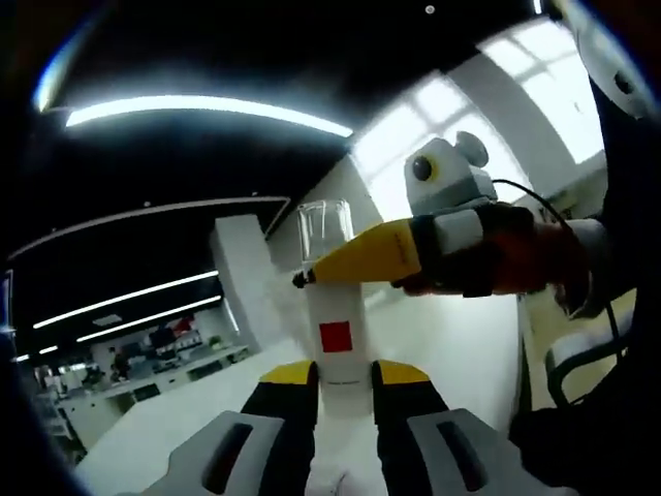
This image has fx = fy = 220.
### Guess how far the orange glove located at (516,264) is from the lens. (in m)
Around 0.138 m

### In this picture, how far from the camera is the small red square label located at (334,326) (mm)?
Around 106 mm

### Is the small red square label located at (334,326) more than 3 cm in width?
Nope

